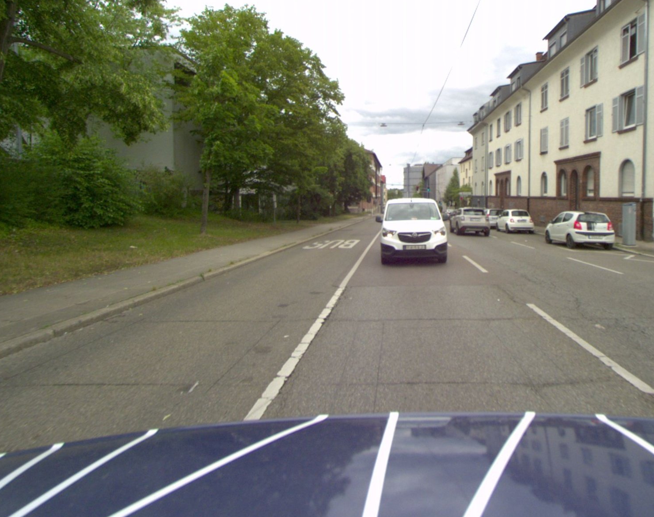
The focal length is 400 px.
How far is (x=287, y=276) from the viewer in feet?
33.6

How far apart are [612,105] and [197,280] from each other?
778 inches

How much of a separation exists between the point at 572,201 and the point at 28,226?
2470 cm

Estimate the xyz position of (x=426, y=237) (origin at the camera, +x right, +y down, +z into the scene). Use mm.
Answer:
(2763, -561, 10627)

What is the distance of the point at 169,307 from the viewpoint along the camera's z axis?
25.3 ft

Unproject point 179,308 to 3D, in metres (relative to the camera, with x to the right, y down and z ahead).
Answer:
(-2.44, 0.81, 7.66)

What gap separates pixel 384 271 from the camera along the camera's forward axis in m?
10.4

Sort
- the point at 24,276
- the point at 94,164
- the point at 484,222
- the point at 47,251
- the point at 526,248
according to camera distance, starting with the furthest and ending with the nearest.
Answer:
the point at 484,222 > the point at 526,248 > the point at 94,164 > the point at 47,251 > the point at 24,276

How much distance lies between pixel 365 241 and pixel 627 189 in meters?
12.5

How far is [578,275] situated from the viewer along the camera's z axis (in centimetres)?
924

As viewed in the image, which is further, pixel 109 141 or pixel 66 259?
pixel 109 141

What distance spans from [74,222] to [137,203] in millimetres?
2129

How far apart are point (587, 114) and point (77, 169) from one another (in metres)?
23.2

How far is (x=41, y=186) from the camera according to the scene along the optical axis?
12555 mm

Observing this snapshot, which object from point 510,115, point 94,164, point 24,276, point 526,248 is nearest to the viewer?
point 24,276

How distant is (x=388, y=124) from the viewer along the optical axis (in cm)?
2984

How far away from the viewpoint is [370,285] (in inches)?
340

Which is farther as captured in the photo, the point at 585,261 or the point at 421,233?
the point at 585,261

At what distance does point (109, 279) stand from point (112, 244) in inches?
156

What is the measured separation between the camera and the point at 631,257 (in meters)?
12.7

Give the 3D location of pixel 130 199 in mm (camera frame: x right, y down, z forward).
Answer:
(-6663, -2172, 15333)

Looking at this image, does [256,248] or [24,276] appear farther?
[256,248]

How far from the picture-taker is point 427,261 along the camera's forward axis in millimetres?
12032
